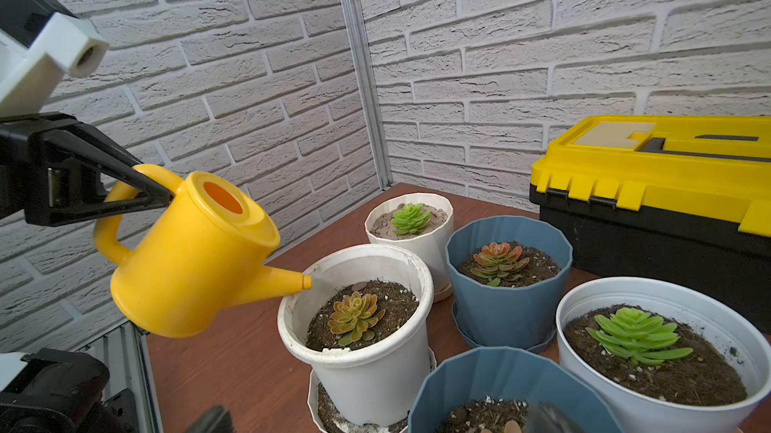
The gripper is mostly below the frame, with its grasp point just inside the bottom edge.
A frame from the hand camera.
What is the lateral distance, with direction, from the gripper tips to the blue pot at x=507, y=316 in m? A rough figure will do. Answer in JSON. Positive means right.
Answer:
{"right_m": 0.13}
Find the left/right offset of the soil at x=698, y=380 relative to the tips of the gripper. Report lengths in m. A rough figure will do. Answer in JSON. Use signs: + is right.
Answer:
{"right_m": 0.24}
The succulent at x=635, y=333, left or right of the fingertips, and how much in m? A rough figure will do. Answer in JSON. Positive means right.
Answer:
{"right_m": 0.21}
